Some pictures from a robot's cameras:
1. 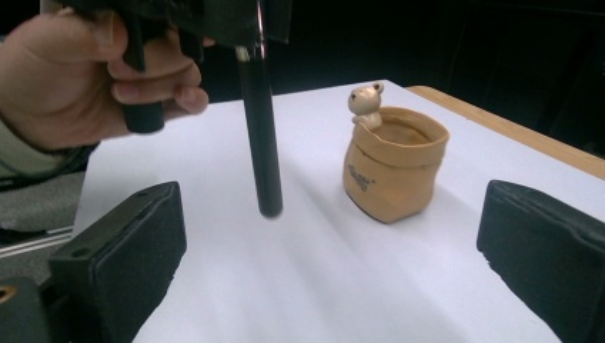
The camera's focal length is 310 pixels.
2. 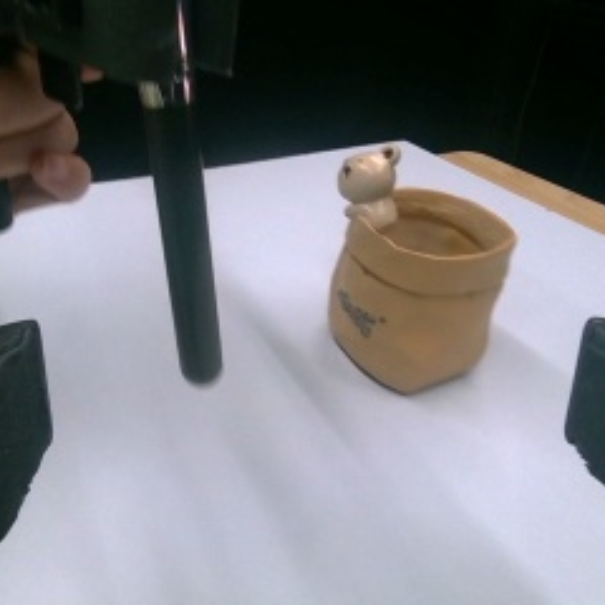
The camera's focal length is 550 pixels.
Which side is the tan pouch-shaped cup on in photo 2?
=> Right
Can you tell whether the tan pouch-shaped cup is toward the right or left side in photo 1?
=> Right
